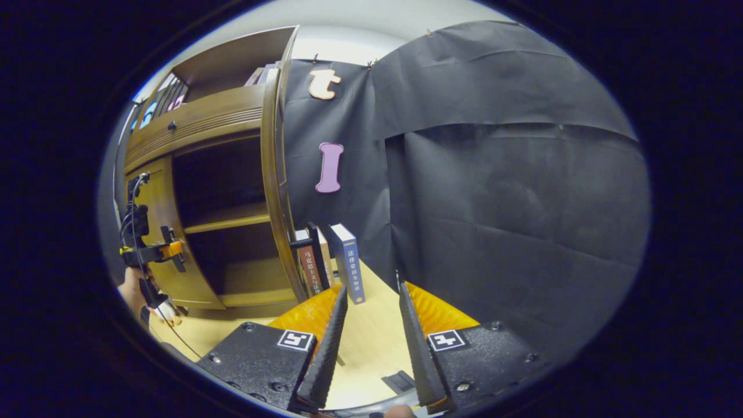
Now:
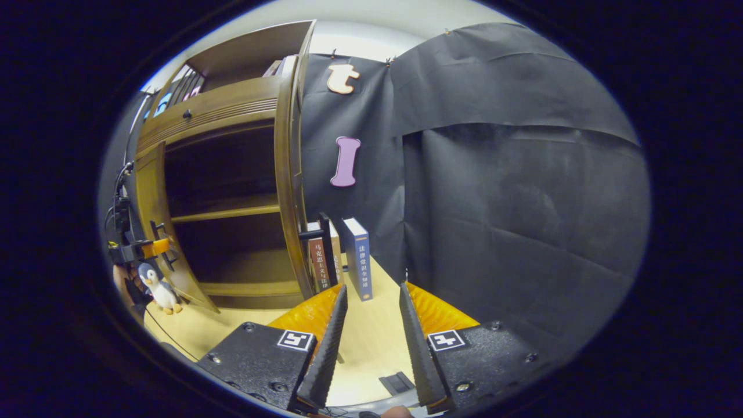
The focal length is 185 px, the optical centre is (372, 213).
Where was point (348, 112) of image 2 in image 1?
[330, 118]
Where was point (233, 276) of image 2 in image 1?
[229, 286]
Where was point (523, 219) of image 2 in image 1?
[508, 215]
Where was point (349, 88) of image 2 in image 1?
[331, 93]
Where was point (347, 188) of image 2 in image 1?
[333, 194]
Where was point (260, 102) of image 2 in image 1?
[244, 112]
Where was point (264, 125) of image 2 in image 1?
[249, 135]
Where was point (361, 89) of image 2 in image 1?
[343, 94]
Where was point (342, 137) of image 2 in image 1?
[325, 144]
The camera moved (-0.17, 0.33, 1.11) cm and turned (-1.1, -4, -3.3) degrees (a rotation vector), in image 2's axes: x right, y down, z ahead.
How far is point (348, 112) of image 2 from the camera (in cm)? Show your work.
Same point in image 1: (330, 118)
Lens distortion: too large to triangulate
Depth ≈ 98.7 cm
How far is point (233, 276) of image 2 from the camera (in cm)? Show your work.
Same point in image 1: (229, 286)
Lens distortion: too large to triangulate
Depth ≈ 49.5 cm
